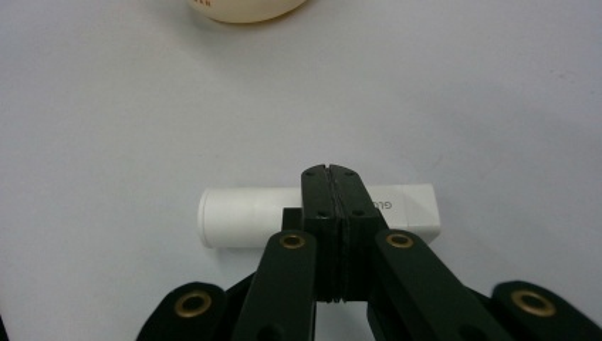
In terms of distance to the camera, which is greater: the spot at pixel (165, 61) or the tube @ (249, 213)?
The spot at pixel (165, 61).
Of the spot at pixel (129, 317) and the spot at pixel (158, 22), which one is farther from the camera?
The spot at pixel (158, 22).
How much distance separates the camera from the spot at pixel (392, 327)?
0.064 m.
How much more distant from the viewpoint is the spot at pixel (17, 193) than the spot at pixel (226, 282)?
0.032 m.
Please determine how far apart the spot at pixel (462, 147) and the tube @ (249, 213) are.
0.102 m.
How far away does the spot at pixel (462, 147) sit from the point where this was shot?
0.141 m.
